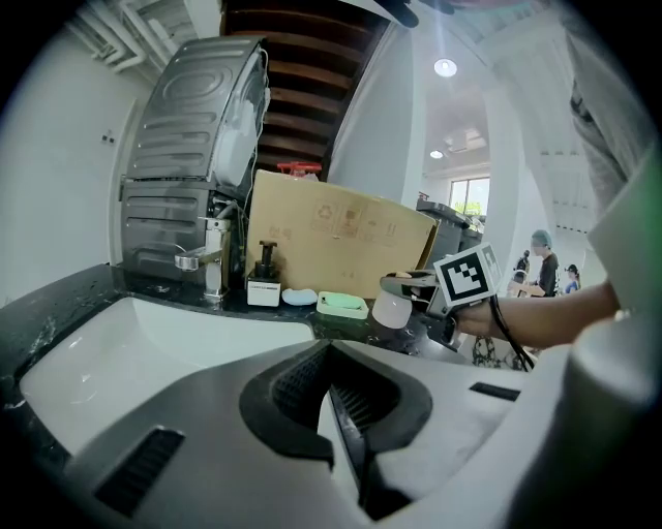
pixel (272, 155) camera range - 1735 mm
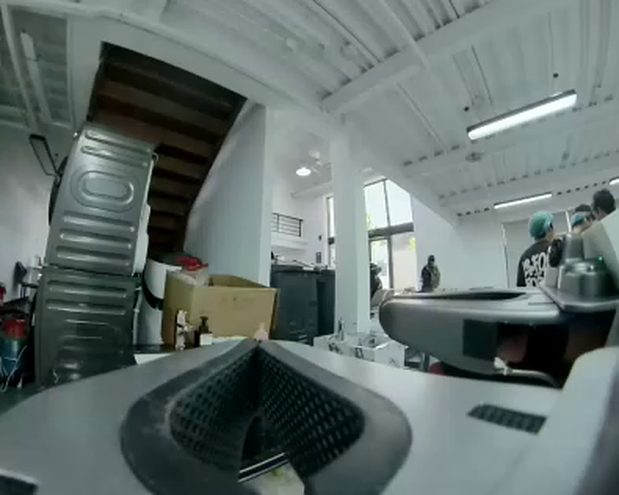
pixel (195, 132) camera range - 1916 mm
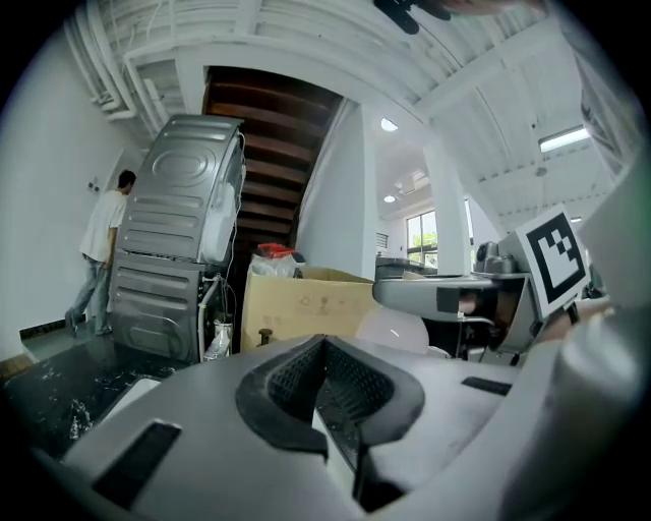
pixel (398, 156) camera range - 1786 mm
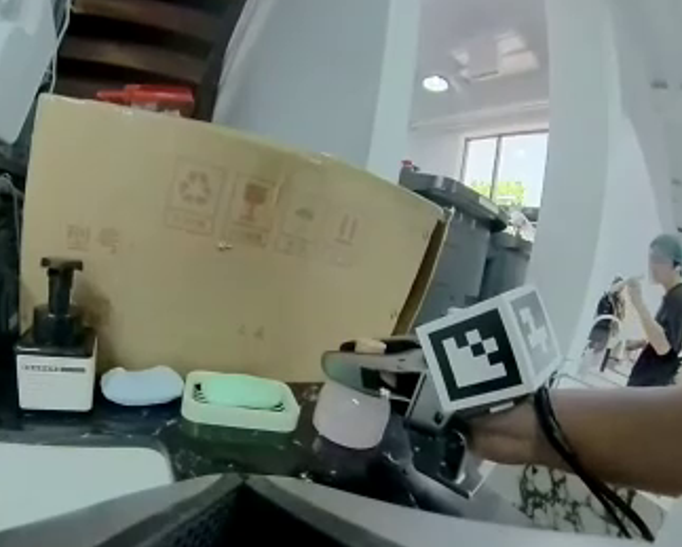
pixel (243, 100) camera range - 1490 mm
